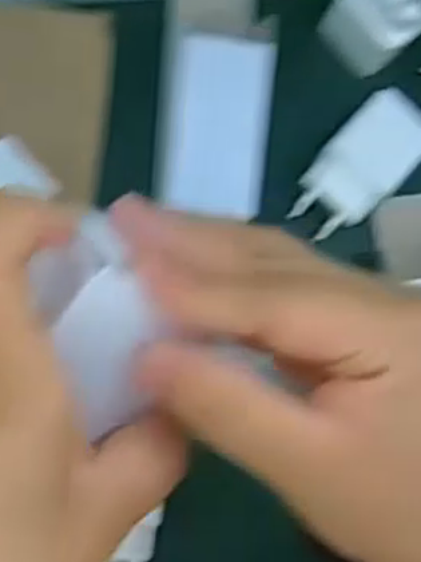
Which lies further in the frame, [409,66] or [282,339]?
[409,66]

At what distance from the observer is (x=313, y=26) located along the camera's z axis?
494 mm

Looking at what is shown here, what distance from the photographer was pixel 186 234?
0.25 meters

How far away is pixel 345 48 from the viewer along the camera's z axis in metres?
0.49

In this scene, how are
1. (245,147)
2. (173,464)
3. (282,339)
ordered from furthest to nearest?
(245,147), (173,464), (282,339)

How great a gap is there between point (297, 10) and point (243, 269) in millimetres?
295

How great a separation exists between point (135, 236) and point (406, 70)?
30.6 centimetres

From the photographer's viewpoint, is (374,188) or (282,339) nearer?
(282,339)

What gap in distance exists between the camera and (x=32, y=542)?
215 mm

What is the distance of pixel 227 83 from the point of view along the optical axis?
456mm

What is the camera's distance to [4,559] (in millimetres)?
211

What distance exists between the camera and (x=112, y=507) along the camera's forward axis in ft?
0.78

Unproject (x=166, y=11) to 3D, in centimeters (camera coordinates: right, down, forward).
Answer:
(-2.4, -14.4, 49.1)

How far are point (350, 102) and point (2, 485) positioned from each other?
0.34 meters

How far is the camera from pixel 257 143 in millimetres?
452

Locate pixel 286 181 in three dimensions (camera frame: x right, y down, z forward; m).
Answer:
(0.039, -0.051, 0.467)

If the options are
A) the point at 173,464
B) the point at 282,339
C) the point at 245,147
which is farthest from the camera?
the point at 245,147

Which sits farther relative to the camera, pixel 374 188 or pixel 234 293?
pixel 374 188

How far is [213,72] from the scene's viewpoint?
0.46m

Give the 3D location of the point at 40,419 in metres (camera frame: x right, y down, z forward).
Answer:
(-0.040, 0.033, 0.217)

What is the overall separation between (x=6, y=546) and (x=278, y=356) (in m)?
0.08

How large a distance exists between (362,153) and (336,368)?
0.26 metres
